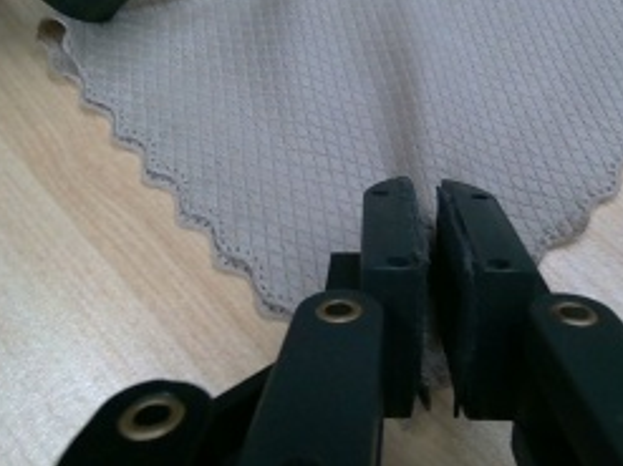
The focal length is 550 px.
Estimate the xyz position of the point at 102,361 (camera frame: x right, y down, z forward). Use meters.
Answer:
(-0.039, 0.025, 0.112)

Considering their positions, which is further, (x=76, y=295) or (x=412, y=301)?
(x=76, y=295)

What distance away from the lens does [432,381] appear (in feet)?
0.31

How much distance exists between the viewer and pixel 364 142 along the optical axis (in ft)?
0.37

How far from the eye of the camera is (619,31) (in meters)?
0.13

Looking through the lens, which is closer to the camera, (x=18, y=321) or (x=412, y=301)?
(x=412, y=301)

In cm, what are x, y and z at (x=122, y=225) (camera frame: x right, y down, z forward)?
(-4.0, -0.2, 12.4)

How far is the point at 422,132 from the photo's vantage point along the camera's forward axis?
0.11m

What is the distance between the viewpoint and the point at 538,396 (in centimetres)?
6.5

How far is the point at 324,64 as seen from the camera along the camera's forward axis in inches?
5.27

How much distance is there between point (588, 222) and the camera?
111mm

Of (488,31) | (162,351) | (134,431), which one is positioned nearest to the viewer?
(134,431)

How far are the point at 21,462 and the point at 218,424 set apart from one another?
0.07m

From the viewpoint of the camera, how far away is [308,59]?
13.4 centimetres

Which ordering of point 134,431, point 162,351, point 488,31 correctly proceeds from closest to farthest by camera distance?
point 134,431 → point 162,351 → point 488,31

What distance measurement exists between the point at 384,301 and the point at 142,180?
0.249ft

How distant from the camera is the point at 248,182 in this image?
123mm

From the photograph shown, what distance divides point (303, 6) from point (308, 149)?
45 millimetres

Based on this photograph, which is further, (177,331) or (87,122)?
(87,122)

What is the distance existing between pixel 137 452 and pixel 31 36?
0.438ft

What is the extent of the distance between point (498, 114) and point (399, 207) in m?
0.05

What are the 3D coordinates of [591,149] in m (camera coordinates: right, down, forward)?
(0.064, -0.019, 0.118)
